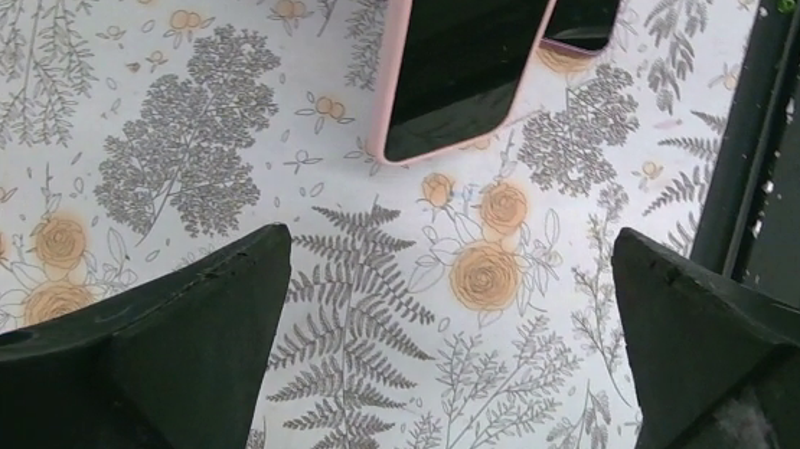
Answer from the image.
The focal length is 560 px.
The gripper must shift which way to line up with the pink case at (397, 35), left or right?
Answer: Left
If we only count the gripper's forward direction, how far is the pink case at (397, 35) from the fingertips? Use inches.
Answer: About 3.2in
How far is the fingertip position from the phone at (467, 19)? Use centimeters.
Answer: About 9.9cm
